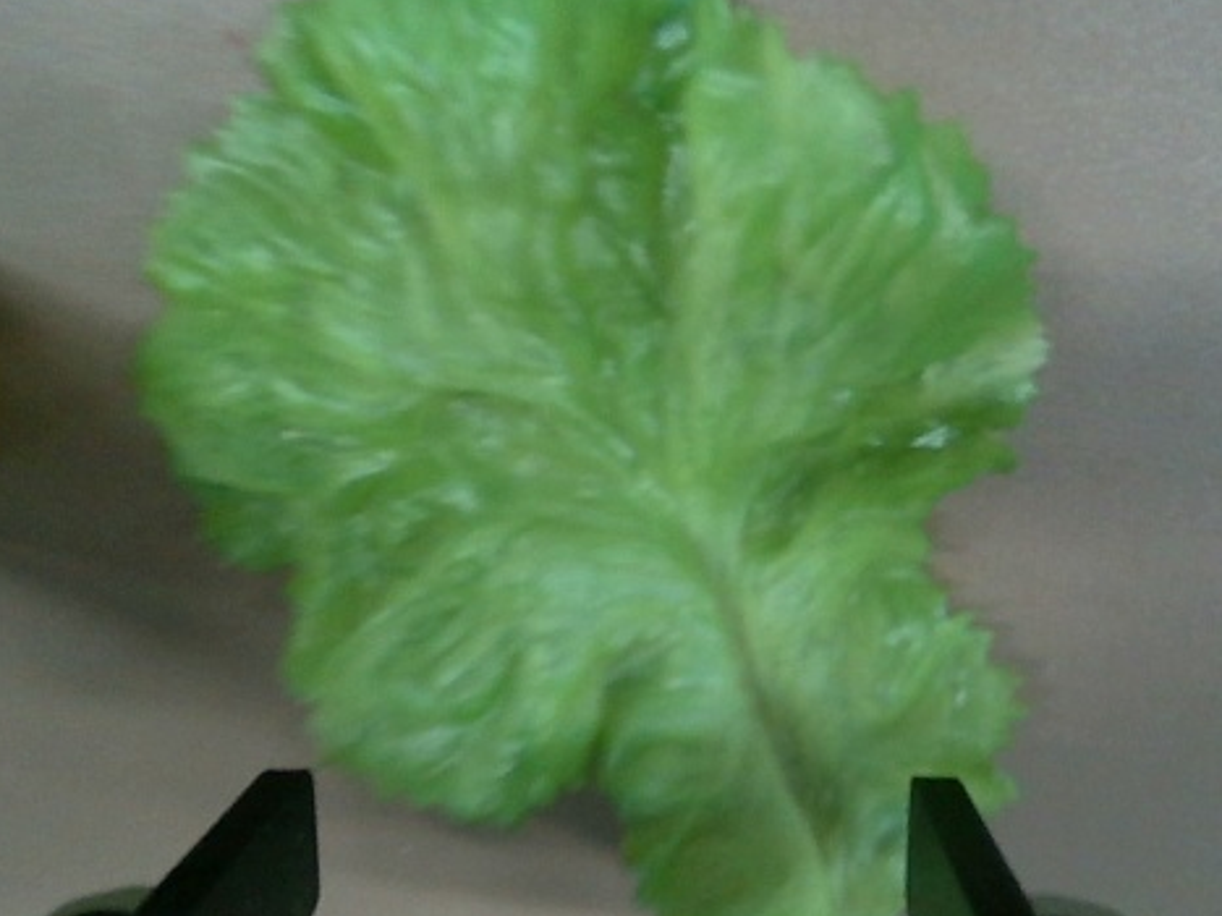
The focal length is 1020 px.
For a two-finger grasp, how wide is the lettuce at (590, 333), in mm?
143
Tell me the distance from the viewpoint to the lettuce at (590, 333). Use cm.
13.4
